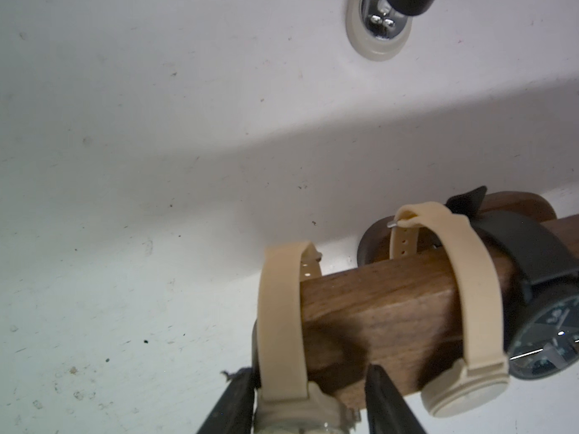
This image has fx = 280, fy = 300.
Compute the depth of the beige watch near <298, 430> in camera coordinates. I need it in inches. ~3.2 in.
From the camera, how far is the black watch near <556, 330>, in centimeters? ~8.7 cm.
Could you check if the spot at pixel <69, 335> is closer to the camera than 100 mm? No.
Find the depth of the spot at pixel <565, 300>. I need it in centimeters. ~8.3 cm.
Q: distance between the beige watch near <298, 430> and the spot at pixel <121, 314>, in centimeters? ~13.5 cm.
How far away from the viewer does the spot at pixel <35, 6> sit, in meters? ~0.153 m.
